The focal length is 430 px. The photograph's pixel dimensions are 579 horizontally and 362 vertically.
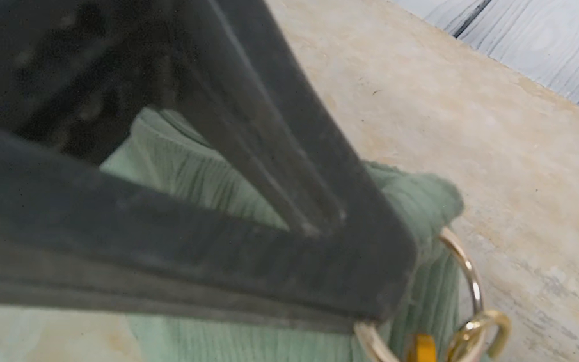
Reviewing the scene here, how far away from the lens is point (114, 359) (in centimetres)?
25.9

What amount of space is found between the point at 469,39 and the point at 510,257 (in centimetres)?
33.7

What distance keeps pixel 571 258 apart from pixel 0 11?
33.9 cm

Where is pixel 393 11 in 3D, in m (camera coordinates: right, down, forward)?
(0.144, -0.213, 0.570)

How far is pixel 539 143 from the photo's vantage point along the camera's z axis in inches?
14.71

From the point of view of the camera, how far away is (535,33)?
1.499ft

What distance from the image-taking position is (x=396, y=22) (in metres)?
0.546

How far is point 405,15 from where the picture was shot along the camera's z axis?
563 millimetres

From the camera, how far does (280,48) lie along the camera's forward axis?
0.229 ft

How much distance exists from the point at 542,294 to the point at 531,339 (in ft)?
0.119

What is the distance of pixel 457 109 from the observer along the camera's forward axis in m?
0.415

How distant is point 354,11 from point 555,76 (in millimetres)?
266

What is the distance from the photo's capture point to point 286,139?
0.068m

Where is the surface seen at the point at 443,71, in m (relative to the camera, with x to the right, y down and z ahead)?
(0.176, -0.115, 0.465)

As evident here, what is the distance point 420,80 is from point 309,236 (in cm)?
42.7

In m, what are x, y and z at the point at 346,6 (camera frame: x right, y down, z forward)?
(0.080, -0.216, 0.576)

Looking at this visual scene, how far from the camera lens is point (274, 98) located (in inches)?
2.66
